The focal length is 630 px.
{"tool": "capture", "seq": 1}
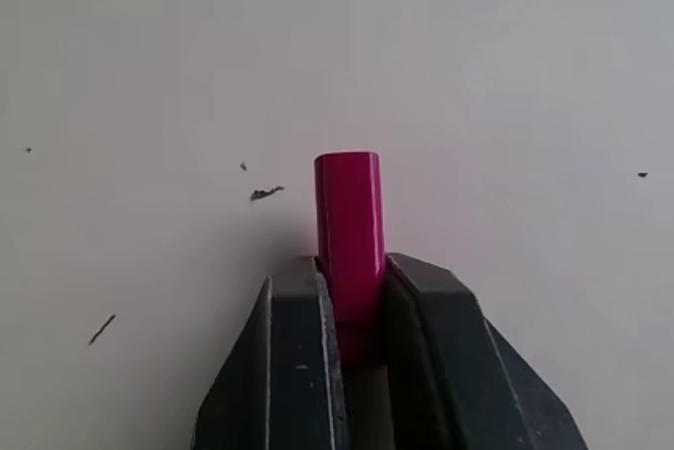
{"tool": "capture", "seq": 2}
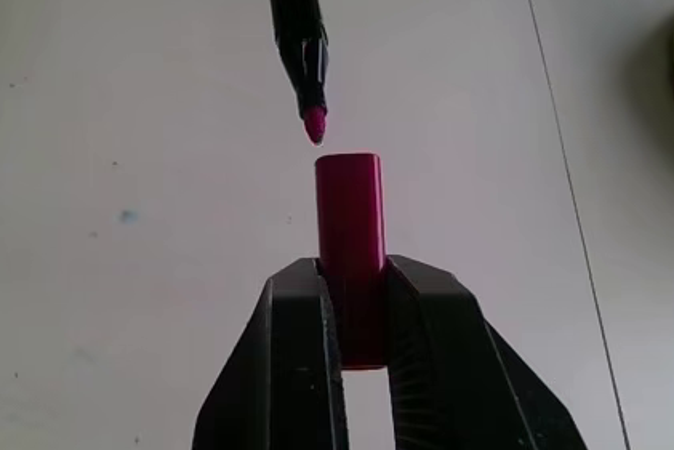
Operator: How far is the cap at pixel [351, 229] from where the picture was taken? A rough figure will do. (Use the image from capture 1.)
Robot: About 0.10 m
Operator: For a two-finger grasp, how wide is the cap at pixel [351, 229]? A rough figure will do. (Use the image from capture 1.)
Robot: About 0.01 m
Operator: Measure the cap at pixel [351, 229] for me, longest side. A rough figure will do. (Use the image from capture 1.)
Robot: About 0.03 m
